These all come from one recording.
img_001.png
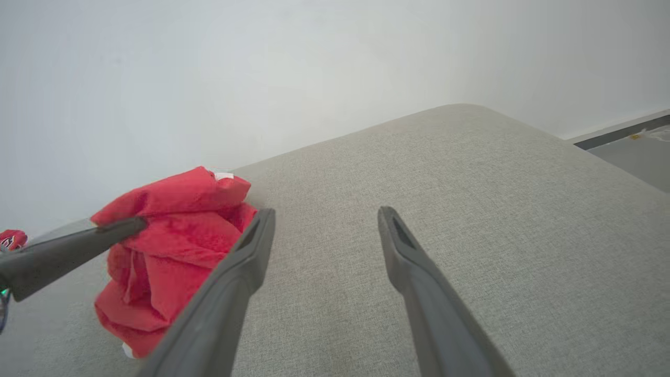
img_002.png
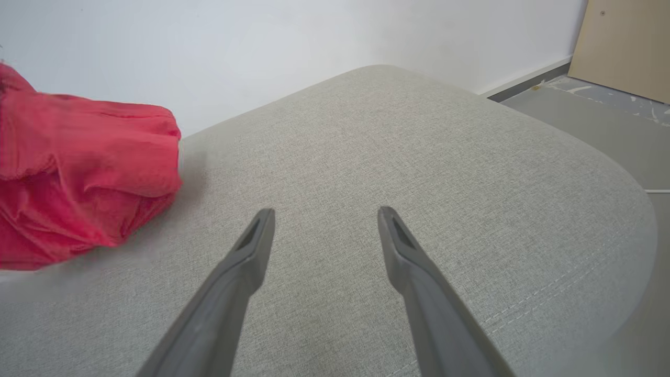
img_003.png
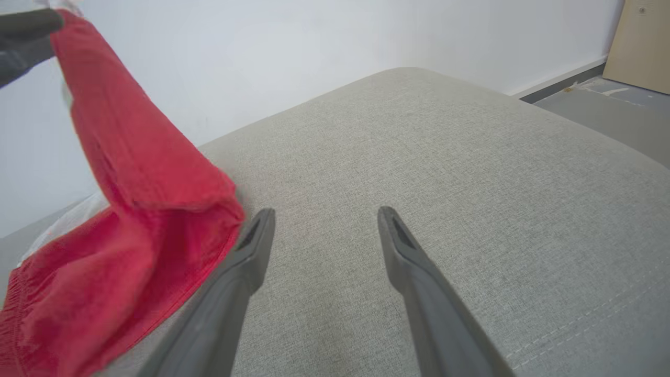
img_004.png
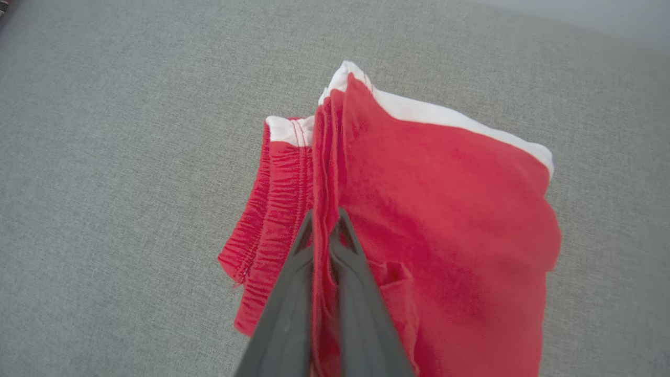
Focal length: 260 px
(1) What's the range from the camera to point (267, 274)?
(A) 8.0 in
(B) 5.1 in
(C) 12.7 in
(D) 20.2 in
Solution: (B)
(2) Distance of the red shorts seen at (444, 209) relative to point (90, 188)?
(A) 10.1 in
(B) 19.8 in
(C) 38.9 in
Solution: (A)
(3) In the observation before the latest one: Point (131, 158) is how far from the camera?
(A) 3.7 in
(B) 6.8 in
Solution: (B)
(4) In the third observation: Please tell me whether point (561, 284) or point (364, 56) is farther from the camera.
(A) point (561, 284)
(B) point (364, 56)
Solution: (B)
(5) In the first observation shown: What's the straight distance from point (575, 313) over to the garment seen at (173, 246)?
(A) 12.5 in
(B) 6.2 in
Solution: (A)
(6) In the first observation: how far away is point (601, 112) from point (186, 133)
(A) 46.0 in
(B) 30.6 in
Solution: (A)
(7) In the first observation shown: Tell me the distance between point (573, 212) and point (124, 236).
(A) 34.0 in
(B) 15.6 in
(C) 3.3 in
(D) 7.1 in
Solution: (B)
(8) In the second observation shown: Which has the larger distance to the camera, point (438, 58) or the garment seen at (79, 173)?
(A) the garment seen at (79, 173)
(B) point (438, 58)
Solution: (B)
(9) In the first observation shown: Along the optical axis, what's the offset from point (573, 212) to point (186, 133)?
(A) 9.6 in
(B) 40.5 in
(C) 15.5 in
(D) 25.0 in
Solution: (C)
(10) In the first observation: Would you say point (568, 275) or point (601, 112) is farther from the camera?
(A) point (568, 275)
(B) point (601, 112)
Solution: (B)
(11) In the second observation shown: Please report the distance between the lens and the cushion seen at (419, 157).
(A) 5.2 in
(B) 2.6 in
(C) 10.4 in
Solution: (C)
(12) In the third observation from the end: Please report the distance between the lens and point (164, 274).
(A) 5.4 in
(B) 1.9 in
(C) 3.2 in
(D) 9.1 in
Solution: (D)
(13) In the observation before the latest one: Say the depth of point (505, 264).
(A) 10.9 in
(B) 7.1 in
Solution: (B)
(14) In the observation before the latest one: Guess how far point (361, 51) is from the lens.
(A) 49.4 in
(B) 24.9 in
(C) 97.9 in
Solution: (B)
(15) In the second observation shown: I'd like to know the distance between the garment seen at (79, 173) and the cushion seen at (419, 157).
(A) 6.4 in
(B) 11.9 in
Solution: (B)
